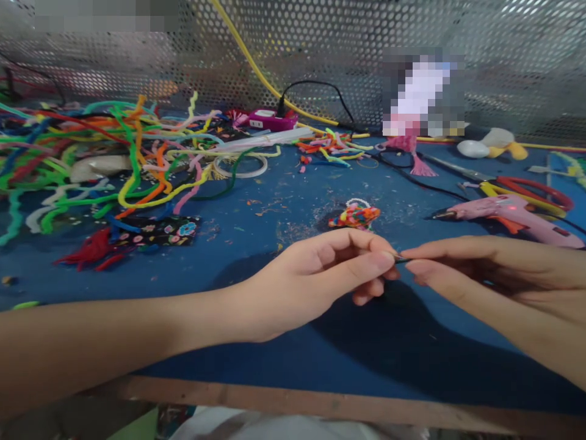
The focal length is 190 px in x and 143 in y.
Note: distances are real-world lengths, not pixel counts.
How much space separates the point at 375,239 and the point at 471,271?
0.233ft

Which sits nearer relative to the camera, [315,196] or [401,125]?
[315,196]

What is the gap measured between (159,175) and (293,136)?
0.858 feet

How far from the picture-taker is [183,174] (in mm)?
297

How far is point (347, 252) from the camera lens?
0.163m

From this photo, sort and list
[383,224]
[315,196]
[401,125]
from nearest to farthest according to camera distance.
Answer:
[383,224] < [315,196] < [401,125]

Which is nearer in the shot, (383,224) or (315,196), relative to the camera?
(383,224)

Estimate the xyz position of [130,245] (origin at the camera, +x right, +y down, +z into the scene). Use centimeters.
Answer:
(-17.8, 3.6, 21.0)

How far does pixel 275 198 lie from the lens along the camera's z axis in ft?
0.899

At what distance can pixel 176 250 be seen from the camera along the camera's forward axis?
21.0 cm

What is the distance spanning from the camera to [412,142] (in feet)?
1.202

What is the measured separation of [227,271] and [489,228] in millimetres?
347

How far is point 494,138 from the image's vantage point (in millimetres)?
375

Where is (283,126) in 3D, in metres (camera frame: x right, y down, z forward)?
(-0.020, -0.257, 0.397)

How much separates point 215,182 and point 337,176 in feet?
0.638

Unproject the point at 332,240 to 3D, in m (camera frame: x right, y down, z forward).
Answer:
(0.030, 0.021, 0.145)

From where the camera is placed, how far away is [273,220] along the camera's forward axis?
247 millimetres

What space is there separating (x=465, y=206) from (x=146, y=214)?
0.415 metres

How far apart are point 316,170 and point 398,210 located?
0.154m

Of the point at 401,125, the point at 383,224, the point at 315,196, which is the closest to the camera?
the point at 383,224

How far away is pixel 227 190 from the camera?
0.919 feet

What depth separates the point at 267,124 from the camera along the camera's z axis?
39.8 cm
